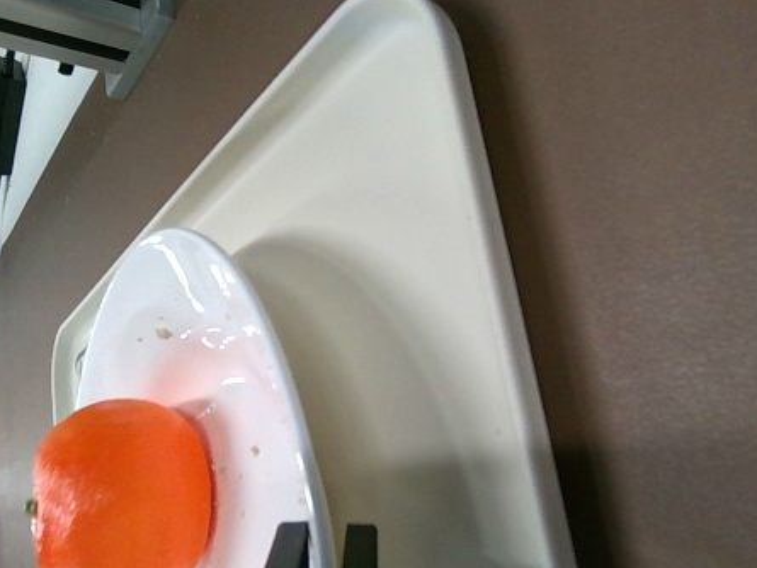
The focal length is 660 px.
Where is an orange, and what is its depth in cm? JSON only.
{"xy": [123, 504], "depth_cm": 21.3}
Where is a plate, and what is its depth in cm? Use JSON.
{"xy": [216, 357], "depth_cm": 23.0}
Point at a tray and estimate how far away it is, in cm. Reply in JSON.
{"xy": [387, 254], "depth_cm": 17.9}
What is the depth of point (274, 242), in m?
0.226
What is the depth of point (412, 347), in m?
0.170
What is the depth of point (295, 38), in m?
0.222
